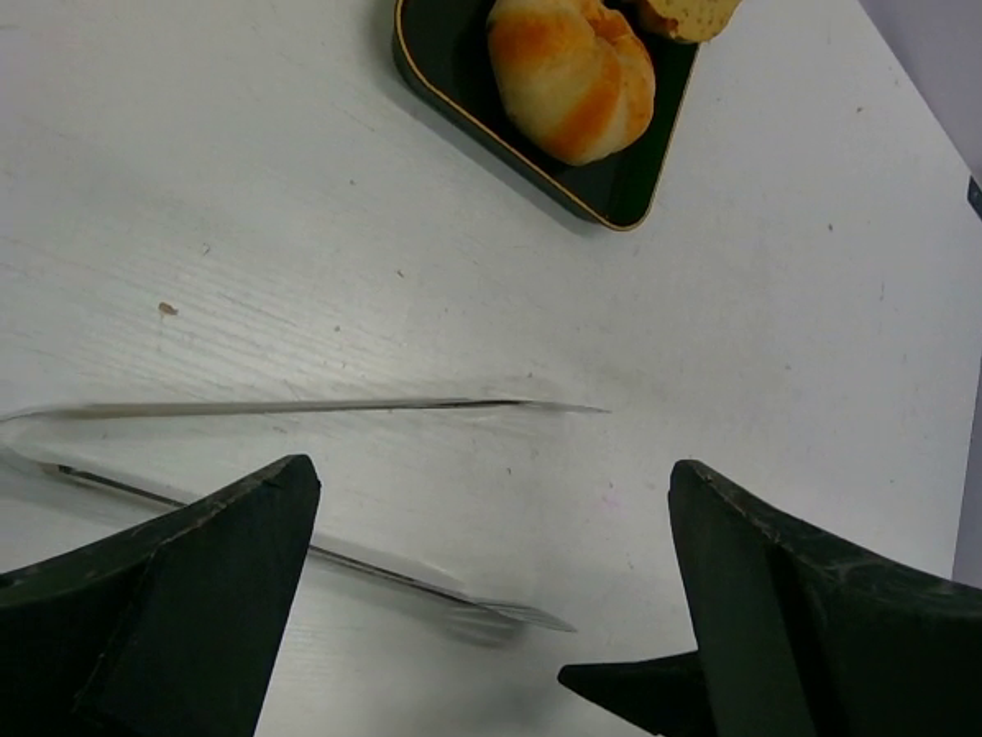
in the photo, which way should the gripper shift sideways to get out of the way of the black tray at pixel <439, 33>? Answer: right
To line up with the bun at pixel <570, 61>, does the gripper go right or left? Answer: right
Does forward motion of 10 cm put the gripper's fingertips on the far side of the point level with the black tray at pixel <439, 33>? Return a boolean. Answer: false
